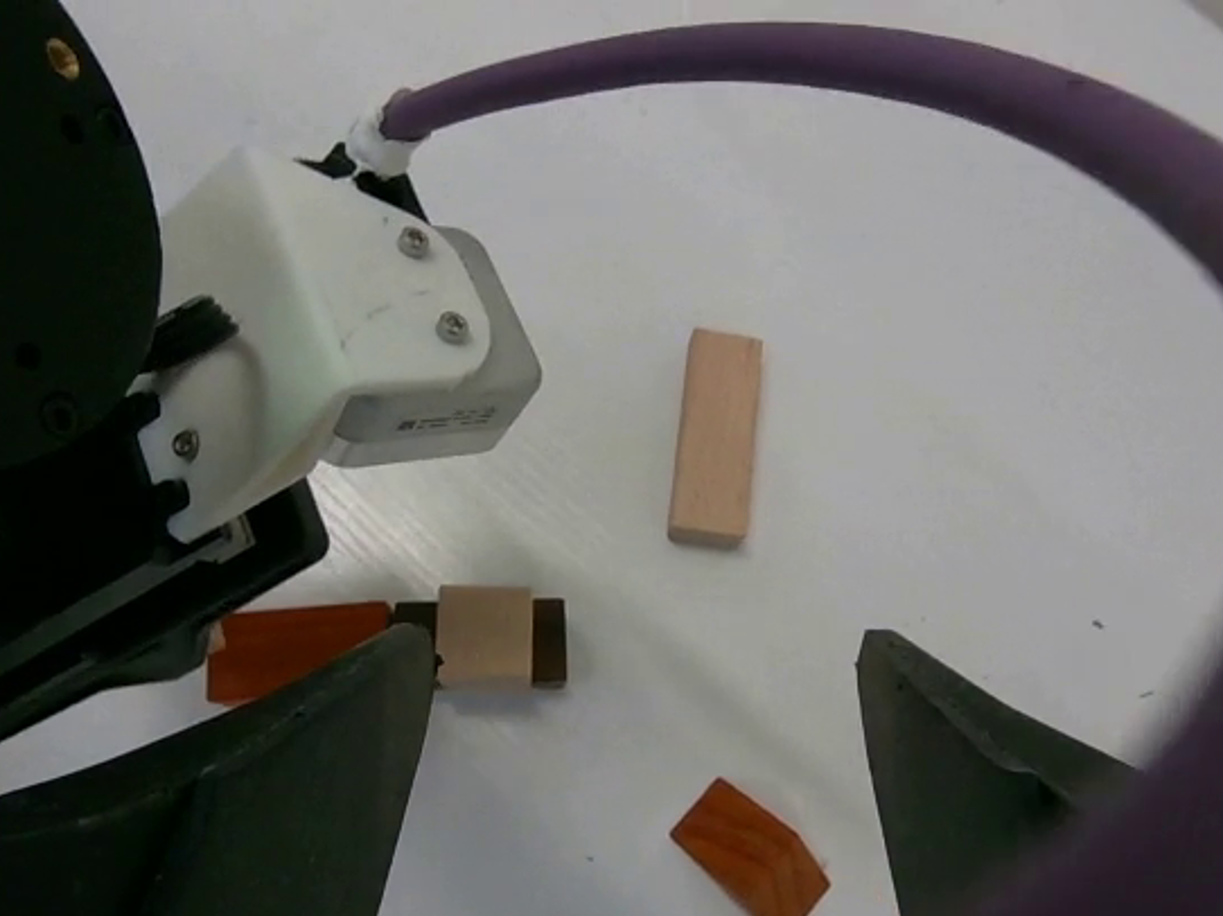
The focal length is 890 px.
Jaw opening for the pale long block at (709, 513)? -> around 3.0 centimeters
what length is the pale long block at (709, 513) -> around 9.0 centimeters
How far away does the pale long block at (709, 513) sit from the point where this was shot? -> around 35.2 centimeters
